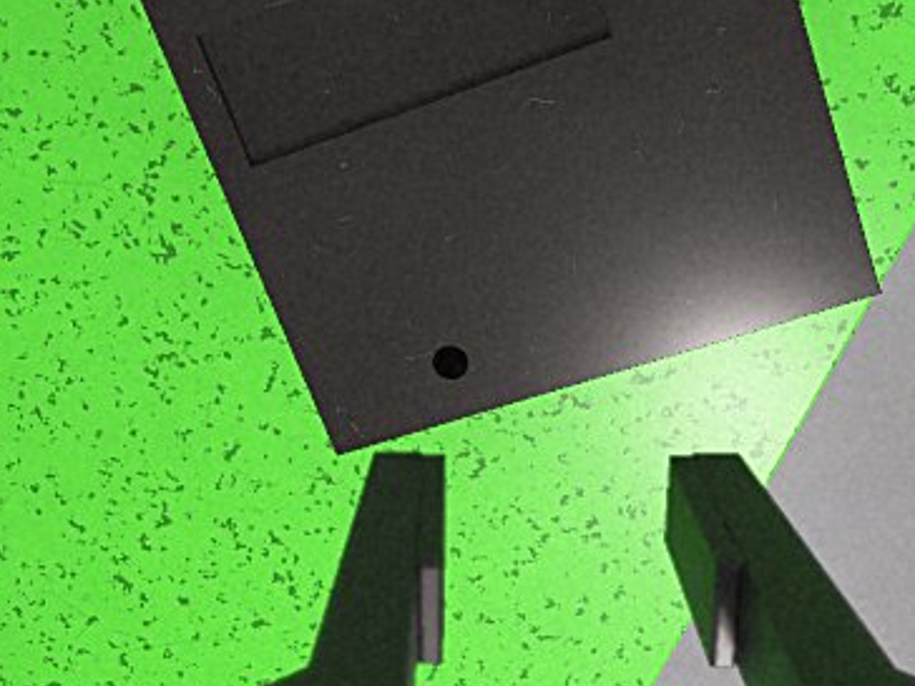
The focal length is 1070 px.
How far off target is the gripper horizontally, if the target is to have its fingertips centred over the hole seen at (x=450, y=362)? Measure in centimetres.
10
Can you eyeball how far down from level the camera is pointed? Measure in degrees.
68
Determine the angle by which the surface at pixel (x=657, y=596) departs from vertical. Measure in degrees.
90
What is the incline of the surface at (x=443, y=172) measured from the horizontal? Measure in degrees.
0
